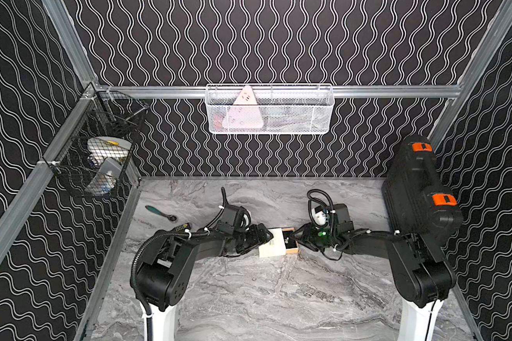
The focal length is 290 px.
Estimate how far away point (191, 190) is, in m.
1.185
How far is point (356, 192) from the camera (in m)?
1.190
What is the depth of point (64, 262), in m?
0.814
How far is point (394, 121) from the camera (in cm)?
106.4
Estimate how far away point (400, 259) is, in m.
0.551
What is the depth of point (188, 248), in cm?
55.4
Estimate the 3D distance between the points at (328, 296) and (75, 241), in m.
0.790
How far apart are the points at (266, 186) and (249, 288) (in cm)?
44.8
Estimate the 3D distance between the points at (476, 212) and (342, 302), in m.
0.498
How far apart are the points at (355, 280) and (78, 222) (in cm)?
88.5
